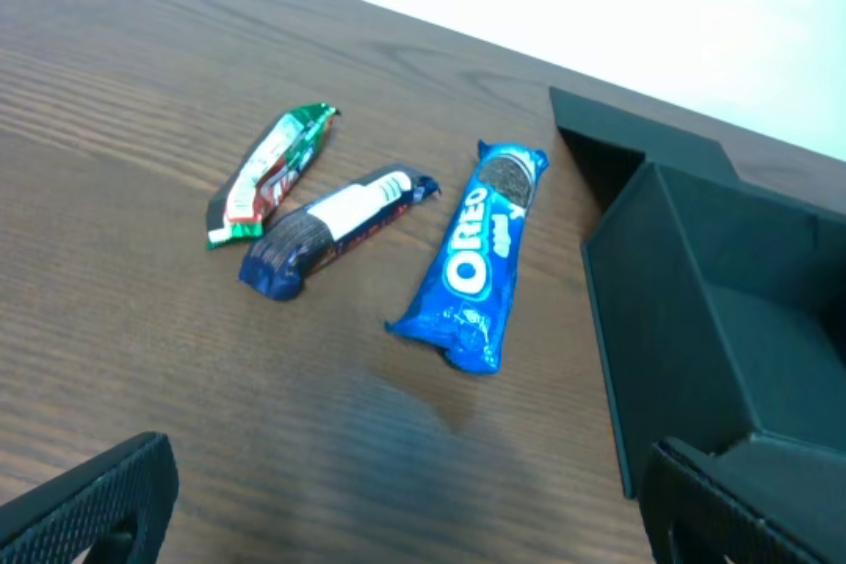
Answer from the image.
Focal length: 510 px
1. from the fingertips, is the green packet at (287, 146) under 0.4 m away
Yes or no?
Yes
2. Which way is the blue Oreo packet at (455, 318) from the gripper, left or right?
Right
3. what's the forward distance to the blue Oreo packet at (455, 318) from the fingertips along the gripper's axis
0.145 m
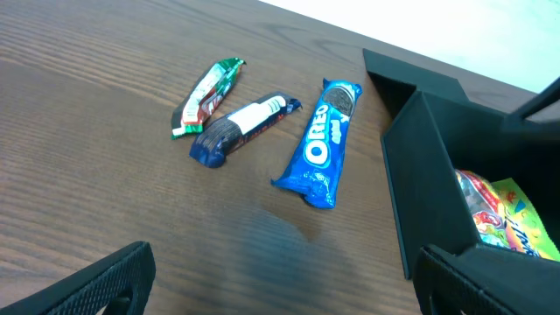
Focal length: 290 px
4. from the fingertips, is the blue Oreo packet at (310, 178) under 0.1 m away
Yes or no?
No
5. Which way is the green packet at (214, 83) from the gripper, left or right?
Left
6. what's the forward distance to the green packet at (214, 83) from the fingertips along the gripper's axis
0.234 m
